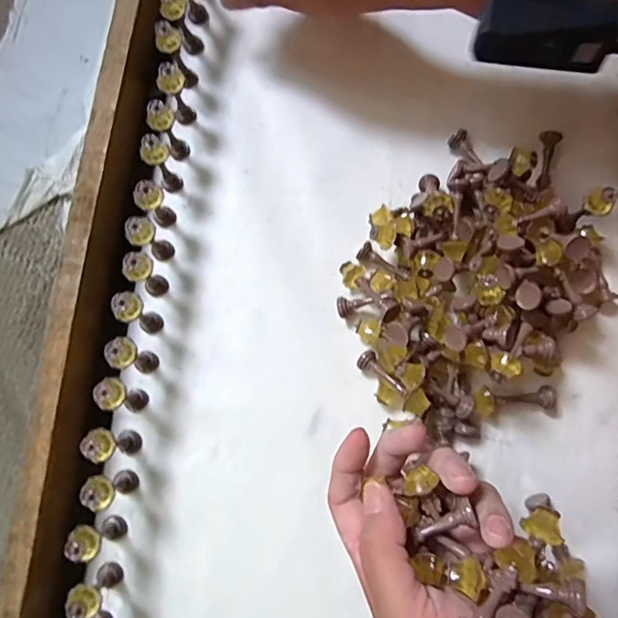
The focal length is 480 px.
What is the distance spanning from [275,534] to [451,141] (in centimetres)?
29.9

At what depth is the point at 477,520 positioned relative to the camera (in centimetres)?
22.2

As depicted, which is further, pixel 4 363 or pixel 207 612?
pixel 4 363

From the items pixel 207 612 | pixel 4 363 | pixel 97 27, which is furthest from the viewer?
pixel 97 27

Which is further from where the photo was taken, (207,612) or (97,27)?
(97,27)

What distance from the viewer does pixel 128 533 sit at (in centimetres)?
31.4

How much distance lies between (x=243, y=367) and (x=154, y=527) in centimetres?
11.7

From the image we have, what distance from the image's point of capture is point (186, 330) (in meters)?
0.34

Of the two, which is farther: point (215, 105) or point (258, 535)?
point (215, 105)

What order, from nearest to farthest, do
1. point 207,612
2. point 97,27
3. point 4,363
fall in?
point 207,612 → point 4,363 → point 97,27

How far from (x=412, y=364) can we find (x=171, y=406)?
163 mm

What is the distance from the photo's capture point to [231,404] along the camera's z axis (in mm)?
323

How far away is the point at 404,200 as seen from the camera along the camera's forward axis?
1.150 feet

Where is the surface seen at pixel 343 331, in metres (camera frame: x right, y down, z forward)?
(0.024, 0.016, 0.335)

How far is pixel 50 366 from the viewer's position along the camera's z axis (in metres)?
0.30

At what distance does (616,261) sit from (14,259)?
0.44 m

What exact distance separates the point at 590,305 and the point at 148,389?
28.9cm

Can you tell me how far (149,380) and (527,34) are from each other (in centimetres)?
30.4

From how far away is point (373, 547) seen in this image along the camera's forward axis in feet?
0.69

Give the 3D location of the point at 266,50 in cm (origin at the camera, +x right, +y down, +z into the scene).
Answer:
(-3.3, -20.3, 37.6)

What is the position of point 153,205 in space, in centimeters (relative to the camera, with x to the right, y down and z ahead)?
(-10.1, -6.8, 31.2)

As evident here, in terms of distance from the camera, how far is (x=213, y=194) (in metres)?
0.36

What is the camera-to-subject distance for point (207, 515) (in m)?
0.31
